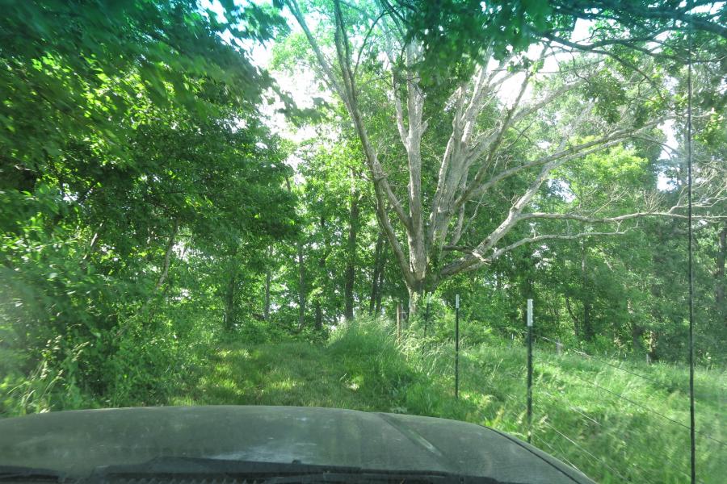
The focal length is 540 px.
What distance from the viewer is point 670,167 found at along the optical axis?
30.9 m

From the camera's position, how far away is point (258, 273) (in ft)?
83.7

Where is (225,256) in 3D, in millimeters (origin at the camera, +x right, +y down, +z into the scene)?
(-3696, 379, 14477)

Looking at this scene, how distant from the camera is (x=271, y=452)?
6.57 feet

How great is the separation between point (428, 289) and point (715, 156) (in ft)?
44.1

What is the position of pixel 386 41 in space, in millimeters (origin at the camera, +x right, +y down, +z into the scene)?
(613, -5348, 14375)

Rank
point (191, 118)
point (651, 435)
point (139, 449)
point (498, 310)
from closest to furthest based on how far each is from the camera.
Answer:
point (139, 449) → point (651, 435) → point (191, 118) → point (498, 310)

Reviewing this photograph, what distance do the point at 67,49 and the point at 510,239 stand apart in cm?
2466

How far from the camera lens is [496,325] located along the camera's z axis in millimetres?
26453

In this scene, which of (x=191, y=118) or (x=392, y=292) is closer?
(x=191, y=118)

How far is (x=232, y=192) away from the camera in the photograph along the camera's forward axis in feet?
32.6

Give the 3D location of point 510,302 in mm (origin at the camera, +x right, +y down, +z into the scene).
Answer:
(8942, 3720, 32906)

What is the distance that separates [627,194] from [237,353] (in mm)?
18063

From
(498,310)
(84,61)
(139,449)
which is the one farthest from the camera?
(498,310)

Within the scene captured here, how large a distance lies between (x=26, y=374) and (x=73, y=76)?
314cm

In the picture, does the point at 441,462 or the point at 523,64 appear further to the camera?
the point at 523,64

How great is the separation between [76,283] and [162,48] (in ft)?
8.36

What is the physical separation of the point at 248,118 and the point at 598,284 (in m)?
27.1

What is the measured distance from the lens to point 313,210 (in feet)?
96.5

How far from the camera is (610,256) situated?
3281 cm

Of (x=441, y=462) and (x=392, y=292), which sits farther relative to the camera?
(x=392, y=292)

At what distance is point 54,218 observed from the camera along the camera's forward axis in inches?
284

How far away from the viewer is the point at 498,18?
162 inches
